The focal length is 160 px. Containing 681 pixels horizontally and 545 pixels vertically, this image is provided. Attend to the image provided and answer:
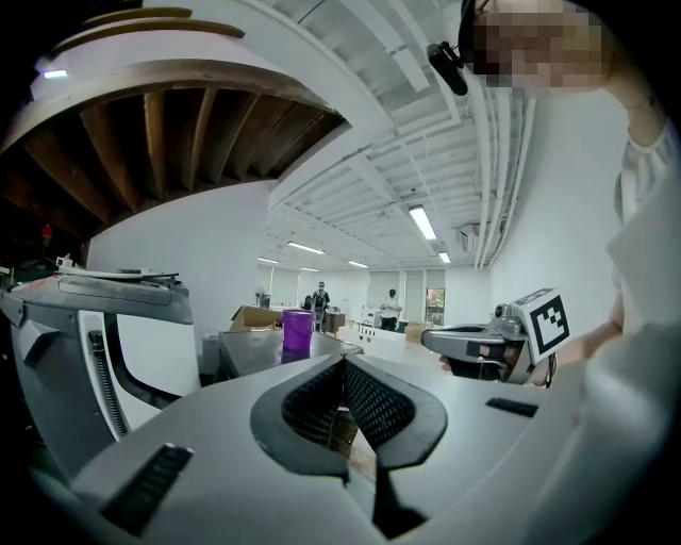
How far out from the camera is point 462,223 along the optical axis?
2.528 meters

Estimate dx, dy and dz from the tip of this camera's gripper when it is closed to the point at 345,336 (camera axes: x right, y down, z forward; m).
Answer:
(0.110, 1.526, 3.651)

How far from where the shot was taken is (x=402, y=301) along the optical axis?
17.848 feet

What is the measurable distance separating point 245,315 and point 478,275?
19.064ft

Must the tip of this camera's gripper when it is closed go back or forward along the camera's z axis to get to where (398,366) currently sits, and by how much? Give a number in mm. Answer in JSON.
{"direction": "back", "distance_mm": 28}

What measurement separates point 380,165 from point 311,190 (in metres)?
1.093

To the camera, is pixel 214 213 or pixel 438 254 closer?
pixel 214 213

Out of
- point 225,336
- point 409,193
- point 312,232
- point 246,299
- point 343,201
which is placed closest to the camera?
point 225,336

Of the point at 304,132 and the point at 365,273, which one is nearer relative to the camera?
the point at 304,132

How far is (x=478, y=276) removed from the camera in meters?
4.059

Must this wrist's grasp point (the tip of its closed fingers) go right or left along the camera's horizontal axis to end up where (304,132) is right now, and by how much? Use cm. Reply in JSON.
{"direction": "left", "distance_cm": 30.7}

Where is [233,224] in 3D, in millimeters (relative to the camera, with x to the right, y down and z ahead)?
(-1177, -534, 1539)

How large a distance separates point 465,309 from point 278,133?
5.827m

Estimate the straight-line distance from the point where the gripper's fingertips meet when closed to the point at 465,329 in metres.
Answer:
0.206

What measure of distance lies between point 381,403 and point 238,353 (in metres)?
0.684

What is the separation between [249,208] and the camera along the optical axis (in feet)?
5.478

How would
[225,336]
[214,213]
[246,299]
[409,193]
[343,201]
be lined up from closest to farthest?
1. [225,336]
2. [214,213]
3. [246,299]
4. [409,193]
5. [343,201]

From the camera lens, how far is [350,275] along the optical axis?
6.596 m

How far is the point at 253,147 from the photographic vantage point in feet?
3.471

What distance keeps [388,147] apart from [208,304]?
2.254 m

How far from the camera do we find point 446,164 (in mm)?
1410

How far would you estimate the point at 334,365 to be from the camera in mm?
95

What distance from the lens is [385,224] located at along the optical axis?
3100 millimetres

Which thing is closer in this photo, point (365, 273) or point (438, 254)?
point (438, 254)

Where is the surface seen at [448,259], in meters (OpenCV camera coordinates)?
(3.031, -0.373, 4.002)

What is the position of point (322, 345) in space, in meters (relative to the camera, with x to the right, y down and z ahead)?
(-0.092, 0.383, 0.796)

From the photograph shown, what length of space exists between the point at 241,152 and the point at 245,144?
12.4 cm
